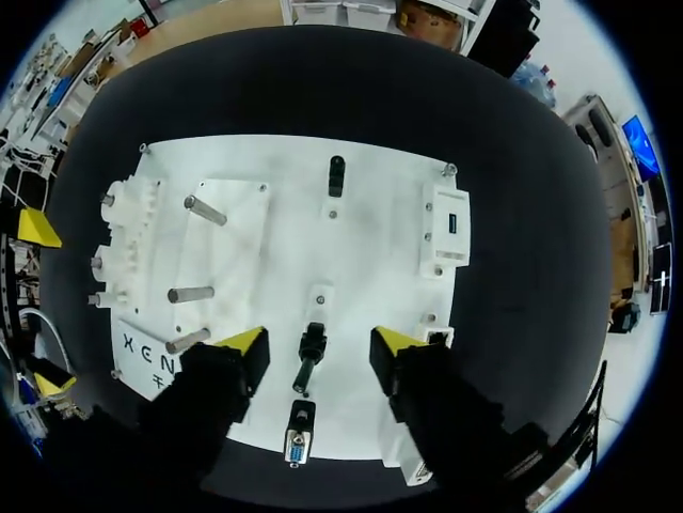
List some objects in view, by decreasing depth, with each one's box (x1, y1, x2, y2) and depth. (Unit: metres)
- white assembly board: [111, 135, 456, 460]; 0.147 m
- black cable connector: [329, 156, 346, 198]; 0.105 m
- metal peg: [184, 195, 227, 226]; 0.101 m
- metal peg: [168, 286, 215, 304]; 0.099 m
- metal peg: [165, 328, 210, 355]; 0.097 m

